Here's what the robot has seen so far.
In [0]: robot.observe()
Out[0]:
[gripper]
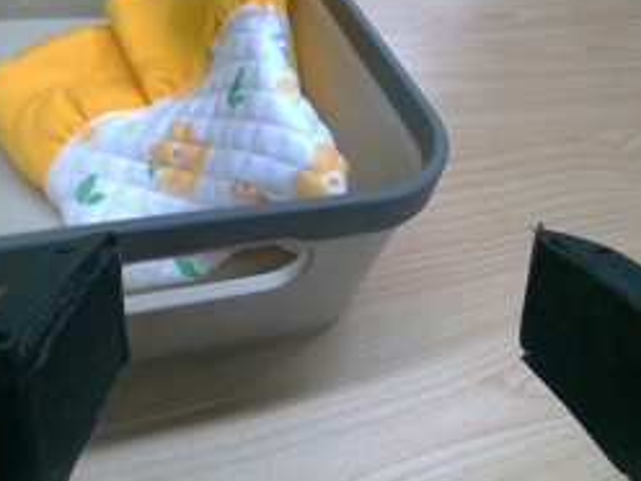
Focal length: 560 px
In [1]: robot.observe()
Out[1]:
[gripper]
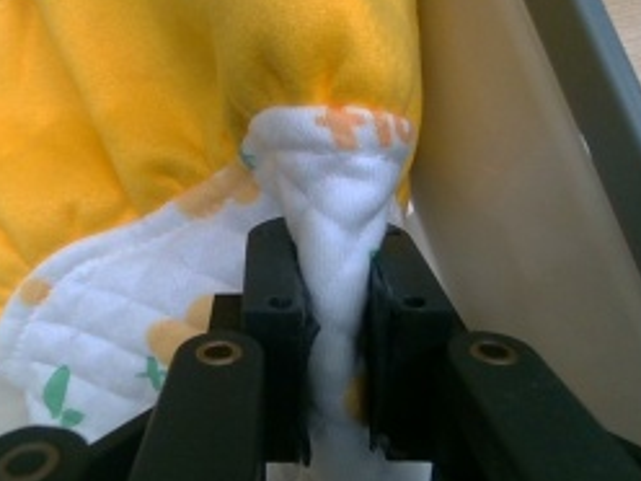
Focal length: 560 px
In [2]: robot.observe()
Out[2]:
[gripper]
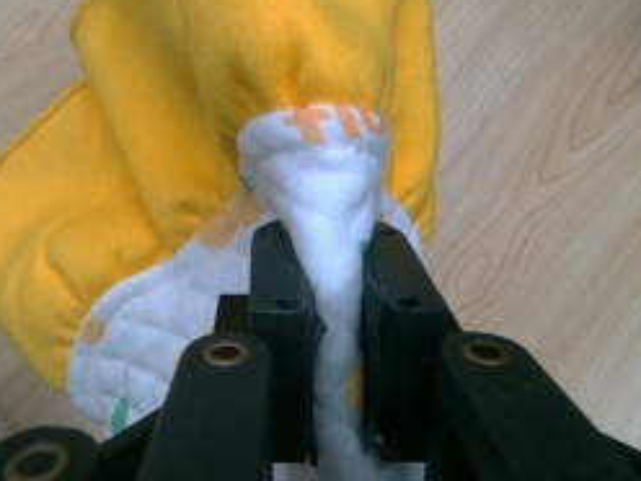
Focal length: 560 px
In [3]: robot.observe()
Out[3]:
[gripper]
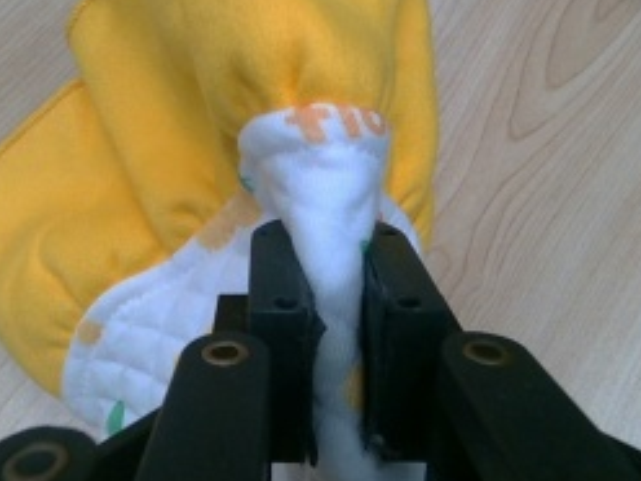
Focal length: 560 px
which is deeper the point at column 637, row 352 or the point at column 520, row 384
point at column 637, row 352
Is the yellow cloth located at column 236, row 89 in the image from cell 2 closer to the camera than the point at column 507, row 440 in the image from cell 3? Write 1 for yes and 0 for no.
0
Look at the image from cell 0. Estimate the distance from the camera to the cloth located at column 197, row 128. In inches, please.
8.8
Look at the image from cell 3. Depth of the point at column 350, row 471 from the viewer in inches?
3.5
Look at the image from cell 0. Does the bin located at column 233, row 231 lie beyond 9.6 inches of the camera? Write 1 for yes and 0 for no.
0
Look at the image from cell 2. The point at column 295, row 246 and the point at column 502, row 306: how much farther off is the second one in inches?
7.7
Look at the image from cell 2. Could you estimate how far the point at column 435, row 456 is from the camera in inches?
3.1
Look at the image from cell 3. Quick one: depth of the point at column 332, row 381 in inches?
3.5
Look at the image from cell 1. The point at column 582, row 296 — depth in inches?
4.3
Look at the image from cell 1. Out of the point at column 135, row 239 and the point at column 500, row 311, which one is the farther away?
point at column 500, row 311
